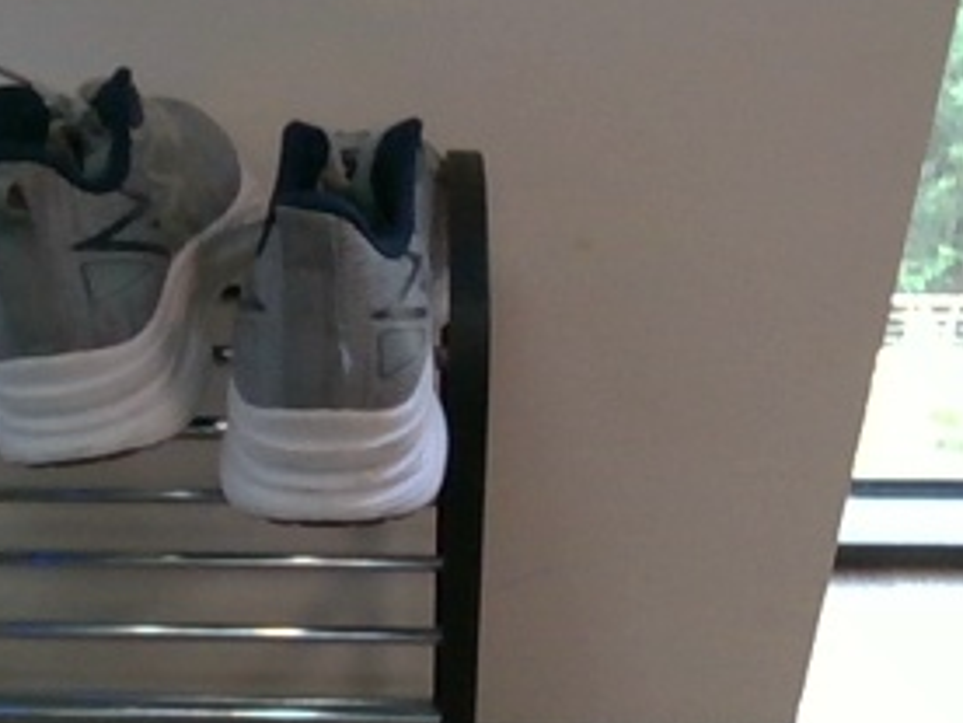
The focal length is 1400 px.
* **estimated width of the sneaker @ (x=333, y=396):** 72 millimeters
* **the sneaker @ (x=333, y=396) estimated length:** 146 millimeters
* **the sneaker @ (x=333, y=396) camera distance:** 485 millimeters
